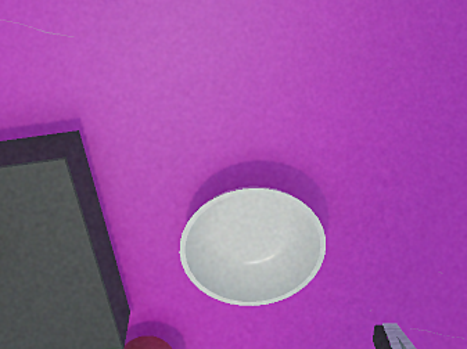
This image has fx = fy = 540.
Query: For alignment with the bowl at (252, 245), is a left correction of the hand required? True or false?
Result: False
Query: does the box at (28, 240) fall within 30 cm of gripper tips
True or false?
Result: True
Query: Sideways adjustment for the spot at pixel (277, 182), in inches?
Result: 1.8 in right, approximately.
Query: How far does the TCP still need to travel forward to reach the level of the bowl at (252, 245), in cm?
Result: 16.0 cm.
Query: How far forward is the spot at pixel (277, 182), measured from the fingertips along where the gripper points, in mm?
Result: Estimated 163 mm.
